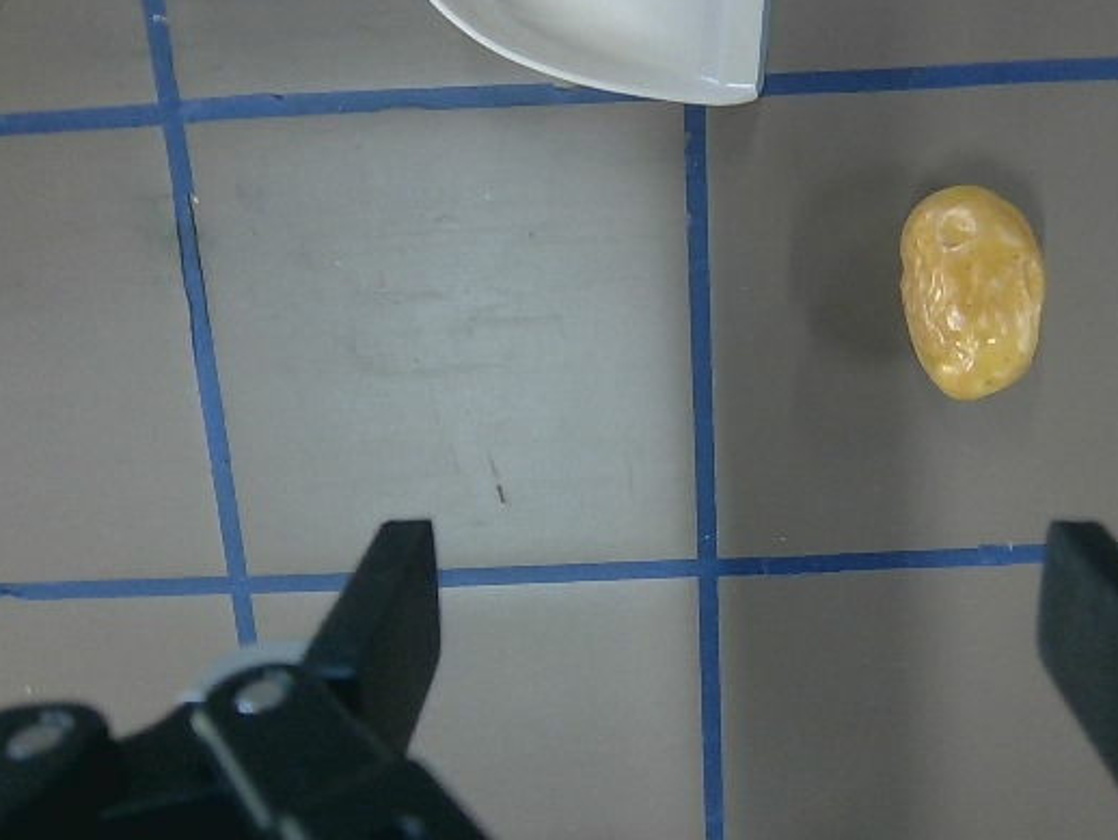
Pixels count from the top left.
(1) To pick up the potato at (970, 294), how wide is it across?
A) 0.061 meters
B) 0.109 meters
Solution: A)
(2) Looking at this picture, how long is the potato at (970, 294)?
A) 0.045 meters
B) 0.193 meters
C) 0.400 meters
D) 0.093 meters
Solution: D)
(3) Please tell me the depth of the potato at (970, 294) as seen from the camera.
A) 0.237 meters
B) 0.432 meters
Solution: B)
